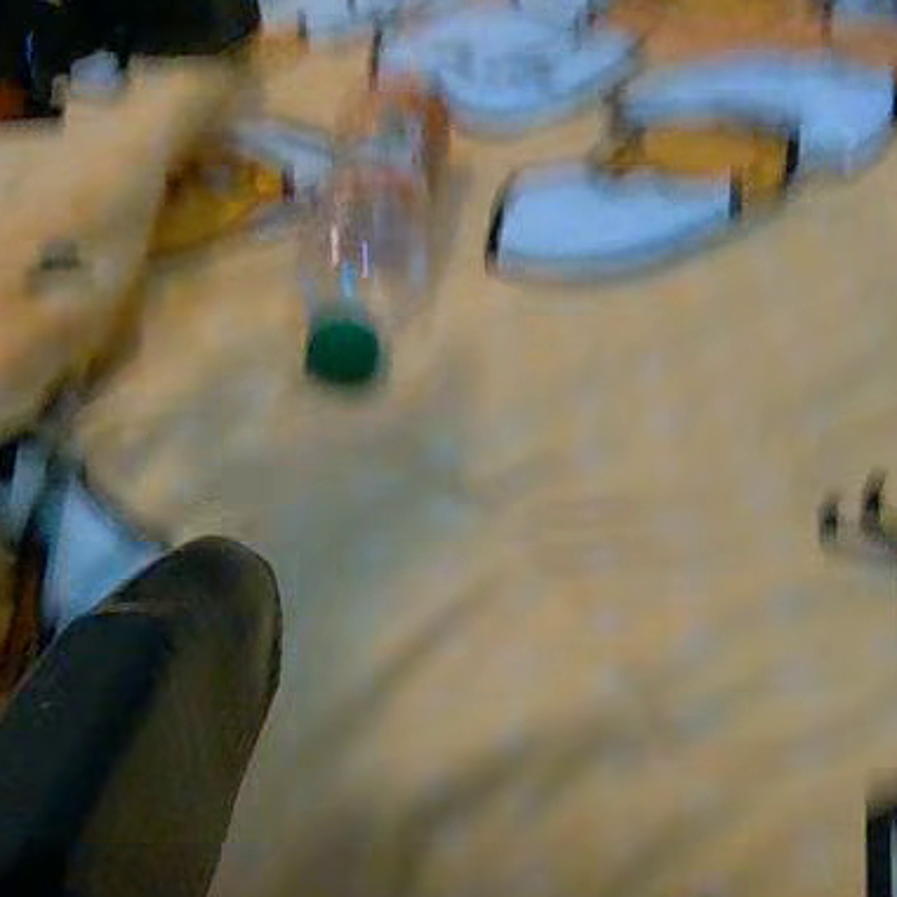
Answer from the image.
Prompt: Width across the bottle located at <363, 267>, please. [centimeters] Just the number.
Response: 5.2

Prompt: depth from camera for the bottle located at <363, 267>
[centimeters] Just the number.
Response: 40.2

